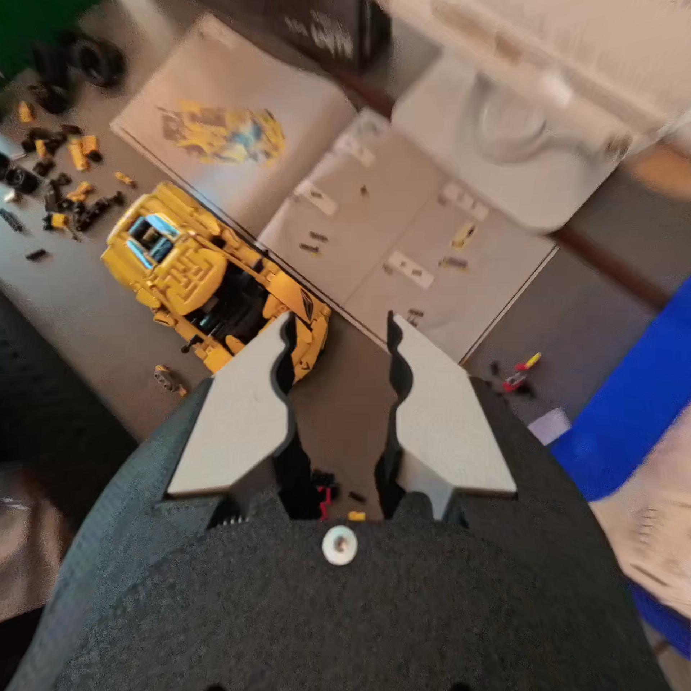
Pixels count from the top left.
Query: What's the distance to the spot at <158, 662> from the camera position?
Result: Approx. 38 mm
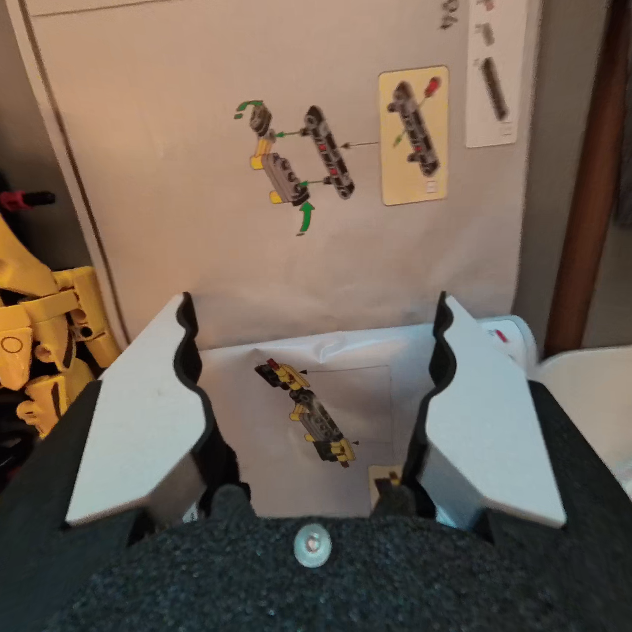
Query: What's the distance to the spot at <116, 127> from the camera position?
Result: Approx. 130 mm
